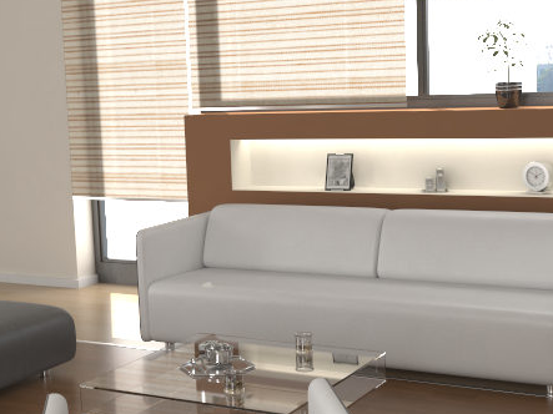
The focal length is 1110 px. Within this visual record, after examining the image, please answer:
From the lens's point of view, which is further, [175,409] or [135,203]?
[135,203]

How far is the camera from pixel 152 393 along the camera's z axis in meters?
4.12

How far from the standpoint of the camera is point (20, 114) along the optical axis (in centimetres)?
771

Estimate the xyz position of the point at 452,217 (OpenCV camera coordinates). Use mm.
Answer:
(886, 54, 5712)

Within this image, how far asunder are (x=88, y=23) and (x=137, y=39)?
416 millimetres

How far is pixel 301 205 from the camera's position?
668cm

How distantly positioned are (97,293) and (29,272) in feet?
2.33

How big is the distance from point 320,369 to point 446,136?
2.23m

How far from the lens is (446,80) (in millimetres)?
6539

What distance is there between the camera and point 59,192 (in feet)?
25.1

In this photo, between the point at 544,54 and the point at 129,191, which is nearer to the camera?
the point at 544,54

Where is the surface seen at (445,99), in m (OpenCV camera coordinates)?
(0.97, -0.62, 6.51)

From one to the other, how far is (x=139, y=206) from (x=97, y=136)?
0.59 metres

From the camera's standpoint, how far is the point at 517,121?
6.03 meters

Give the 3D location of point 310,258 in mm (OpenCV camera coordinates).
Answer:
(178, 279, 5991)

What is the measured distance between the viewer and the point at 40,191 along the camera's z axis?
25.3ft

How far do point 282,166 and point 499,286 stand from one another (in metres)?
1.89

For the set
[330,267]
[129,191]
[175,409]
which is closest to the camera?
[175,409]

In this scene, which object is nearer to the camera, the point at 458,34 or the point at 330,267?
the point at 330,267

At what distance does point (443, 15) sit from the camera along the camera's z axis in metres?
6.49

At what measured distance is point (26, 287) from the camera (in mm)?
7744

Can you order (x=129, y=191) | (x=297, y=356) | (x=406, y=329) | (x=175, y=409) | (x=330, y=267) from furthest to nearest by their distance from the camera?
(x=129, y=191) → (x=330, y=267) → (x=406, y=329) → (x=297, y=356) → (x=175, y=409)

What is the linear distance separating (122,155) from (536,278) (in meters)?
3.02
